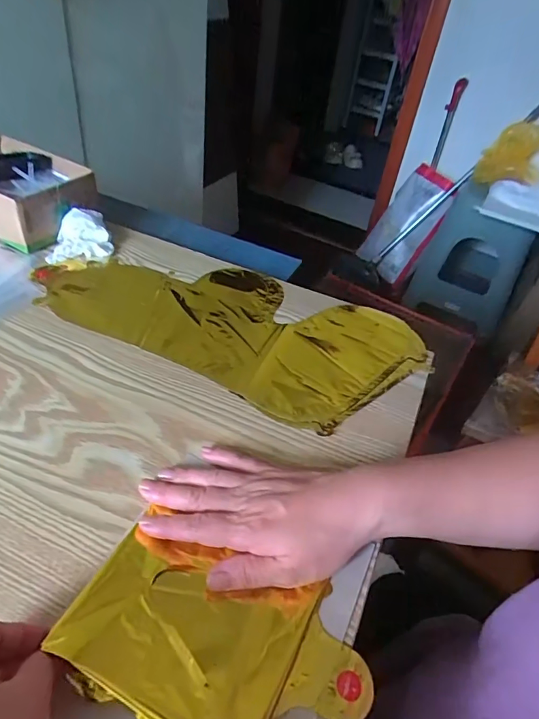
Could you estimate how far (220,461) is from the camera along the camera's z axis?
37.8 cm

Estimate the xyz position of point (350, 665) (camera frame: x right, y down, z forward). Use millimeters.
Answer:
(50, 188, 285)

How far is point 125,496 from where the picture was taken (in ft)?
1.169

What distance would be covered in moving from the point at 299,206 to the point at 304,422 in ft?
8.345

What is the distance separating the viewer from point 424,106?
250.9 cm

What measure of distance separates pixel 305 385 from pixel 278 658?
0.784ft

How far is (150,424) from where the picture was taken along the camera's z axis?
0.409 metres

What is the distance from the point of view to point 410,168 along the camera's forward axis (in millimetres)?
2398

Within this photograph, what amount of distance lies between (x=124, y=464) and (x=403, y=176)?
7.915 ft

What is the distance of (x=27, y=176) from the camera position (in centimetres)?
61.5

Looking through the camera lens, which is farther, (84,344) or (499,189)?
(499,189)

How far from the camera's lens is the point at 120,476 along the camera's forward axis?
36.9 cm

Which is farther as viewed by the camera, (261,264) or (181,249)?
(261,264)

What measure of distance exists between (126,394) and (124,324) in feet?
0.342

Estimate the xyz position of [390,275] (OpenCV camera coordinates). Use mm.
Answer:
(555, -386, 2133)

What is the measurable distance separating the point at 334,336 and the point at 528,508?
262mm

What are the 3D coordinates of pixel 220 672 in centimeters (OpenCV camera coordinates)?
(-2.8, 18.2, 27.0)

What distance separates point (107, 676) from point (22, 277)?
0.450 meters

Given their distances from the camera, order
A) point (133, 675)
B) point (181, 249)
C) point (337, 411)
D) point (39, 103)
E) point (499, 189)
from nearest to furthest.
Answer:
1. point (133, 675)
2. point (337, 411)
3. point (181, 249)
4. point (39, 103)
5. point (499, 189)

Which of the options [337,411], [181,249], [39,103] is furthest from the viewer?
[39,103]

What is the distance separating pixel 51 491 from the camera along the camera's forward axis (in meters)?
0.354

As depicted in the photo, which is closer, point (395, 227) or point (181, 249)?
point (181, 249)

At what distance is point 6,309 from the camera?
0.506 m
